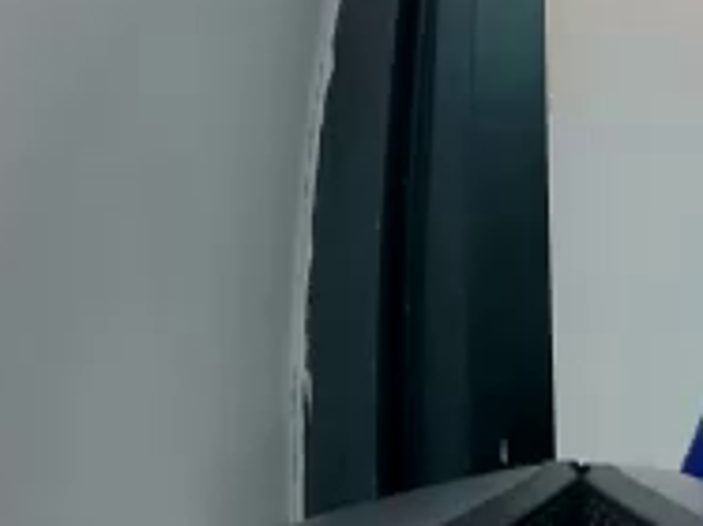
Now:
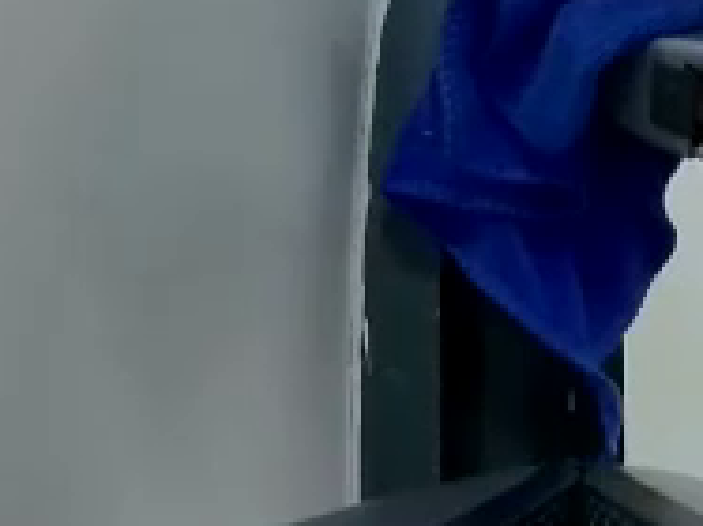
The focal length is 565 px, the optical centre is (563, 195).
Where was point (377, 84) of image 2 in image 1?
[320, 143]
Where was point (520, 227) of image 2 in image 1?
moved
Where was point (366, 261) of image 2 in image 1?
[308, 313]
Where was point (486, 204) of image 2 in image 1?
moved
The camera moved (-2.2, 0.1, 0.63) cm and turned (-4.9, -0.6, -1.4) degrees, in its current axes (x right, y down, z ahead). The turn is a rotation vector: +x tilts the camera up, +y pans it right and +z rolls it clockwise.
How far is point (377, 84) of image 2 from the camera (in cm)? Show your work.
Match in image 1: (320, 143)
Lens distortion: too large to triangulate
Estimated depth ≈ 19.6 cm
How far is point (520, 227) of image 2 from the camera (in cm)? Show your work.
Match in image 1: it moved, so can't triangulate
Estimated depth ≈ 16.6 cm
